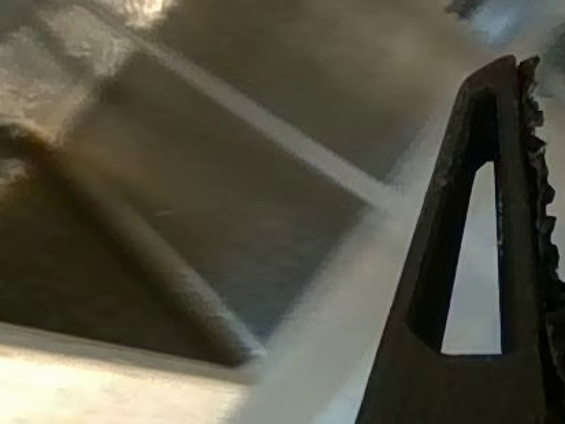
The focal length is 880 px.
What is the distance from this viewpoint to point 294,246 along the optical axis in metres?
0.507

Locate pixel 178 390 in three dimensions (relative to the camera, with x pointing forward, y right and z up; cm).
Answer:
(42.9, -4.5, -8.0)

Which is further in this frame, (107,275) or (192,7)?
(192,7)

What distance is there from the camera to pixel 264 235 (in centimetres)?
51.5

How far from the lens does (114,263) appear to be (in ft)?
1.678

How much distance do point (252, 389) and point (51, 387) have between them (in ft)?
0.459

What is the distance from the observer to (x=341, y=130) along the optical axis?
1.677 ft

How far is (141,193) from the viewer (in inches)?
21.69

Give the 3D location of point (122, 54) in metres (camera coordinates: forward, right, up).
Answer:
(0.575, -0.098, 0.100)

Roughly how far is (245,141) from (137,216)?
3.03 inches

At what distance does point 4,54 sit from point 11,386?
0.790 ft

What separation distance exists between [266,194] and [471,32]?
15.1 cm

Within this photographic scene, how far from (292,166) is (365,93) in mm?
60

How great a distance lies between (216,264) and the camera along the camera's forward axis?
0.522 m

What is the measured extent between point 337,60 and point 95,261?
17.3 centimetres

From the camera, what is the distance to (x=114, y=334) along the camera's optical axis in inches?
16.12

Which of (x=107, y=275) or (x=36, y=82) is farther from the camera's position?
(x=36, y=82)

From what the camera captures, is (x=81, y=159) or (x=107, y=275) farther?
(x=81, y=159)

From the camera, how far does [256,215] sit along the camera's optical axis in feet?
1.707

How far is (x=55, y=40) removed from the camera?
21.39 inches

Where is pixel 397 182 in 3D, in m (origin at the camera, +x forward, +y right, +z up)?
(0.491, 0.064, 0.017)
